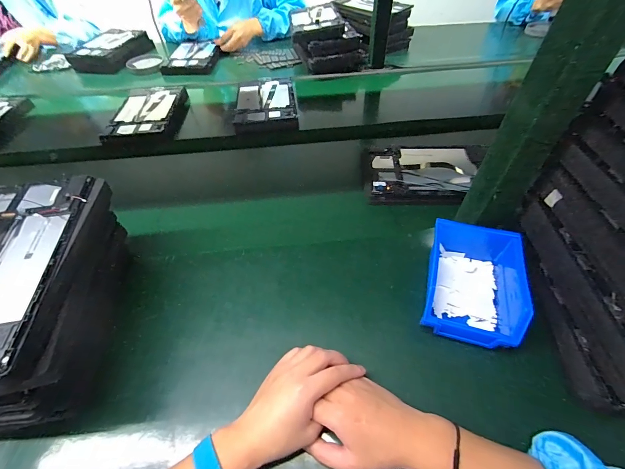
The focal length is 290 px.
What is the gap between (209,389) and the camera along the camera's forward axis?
35.0 centimetres

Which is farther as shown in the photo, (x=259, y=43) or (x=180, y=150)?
(x=259, y=43)

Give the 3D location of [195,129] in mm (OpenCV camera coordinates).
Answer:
(-468, -418, 1172)

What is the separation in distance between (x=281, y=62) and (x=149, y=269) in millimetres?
858

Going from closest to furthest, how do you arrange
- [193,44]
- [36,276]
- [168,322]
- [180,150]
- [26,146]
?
[36,276]
[168,322]
[180,150]
[26,146]
[193,44]

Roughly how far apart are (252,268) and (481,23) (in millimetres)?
1817

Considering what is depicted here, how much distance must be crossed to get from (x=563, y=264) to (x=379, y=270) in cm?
21.6

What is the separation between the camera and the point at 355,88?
1014 mm

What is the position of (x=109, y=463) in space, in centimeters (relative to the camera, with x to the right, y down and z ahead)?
(-21.3, 24.1, 30.9)

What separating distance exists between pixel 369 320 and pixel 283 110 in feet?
1.878

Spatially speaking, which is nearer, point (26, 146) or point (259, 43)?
point (26, 146)

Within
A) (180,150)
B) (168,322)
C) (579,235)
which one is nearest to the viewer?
(579,235)

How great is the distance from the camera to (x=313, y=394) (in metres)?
0.287

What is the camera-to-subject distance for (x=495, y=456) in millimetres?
261

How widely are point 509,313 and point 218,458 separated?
35.0 centimetres

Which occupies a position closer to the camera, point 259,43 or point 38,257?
point 38,257

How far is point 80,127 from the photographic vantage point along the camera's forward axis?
106.0 cm

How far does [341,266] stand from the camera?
0.452 metres

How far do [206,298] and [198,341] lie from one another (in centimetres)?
6.1

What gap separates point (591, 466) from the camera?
0.227m

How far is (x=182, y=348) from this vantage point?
378mm

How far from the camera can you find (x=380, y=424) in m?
0.278

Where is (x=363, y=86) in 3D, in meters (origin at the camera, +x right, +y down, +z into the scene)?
(0.177, -0.509, 1.013)
